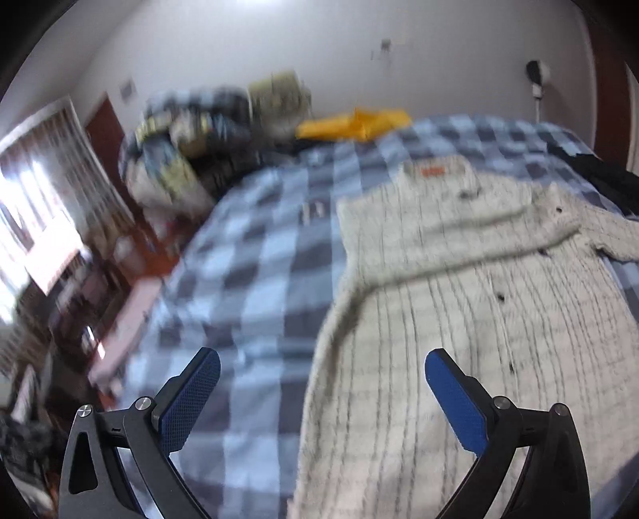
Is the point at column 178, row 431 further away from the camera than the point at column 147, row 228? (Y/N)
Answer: N
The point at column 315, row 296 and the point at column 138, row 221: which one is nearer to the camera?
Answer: The point at column 315, row 296
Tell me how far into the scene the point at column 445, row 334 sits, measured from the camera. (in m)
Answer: Around 0.259 m
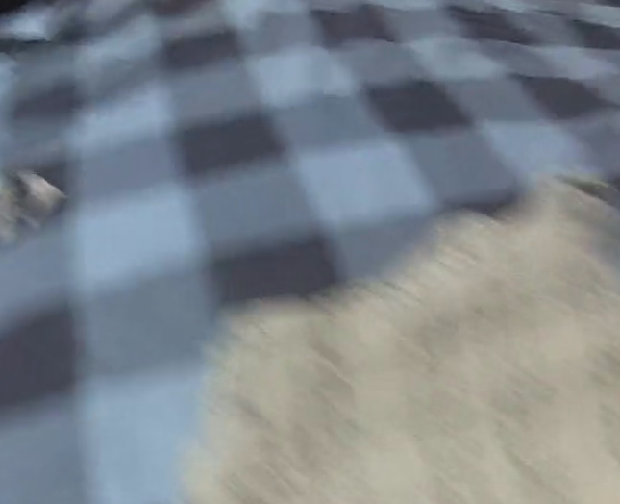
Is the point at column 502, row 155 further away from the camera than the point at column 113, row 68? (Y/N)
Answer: N
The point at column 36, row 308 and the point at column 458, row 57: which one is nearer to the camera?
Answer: The point at column 36, row 308
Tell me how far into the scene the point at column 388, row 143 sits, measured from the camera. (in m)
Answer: Around 0.435 m
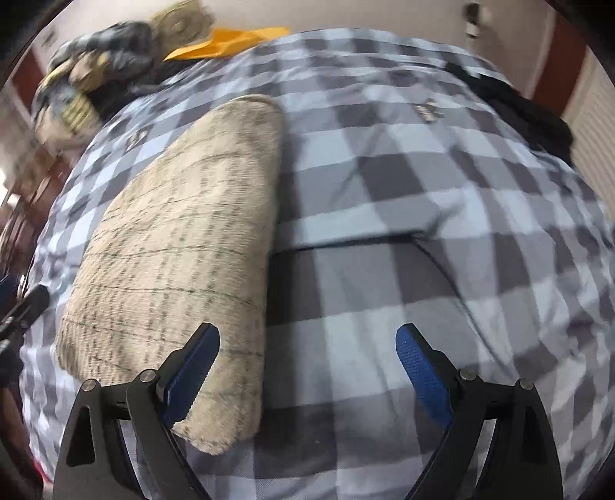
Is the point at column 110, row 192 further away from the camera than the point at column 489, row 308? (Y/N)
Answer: Y
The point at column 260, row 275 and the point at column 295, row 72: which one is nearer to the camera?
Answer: The point at column 260, row 275
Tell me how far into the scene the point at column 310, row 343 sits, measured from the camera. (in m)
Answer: Around 0.197 m
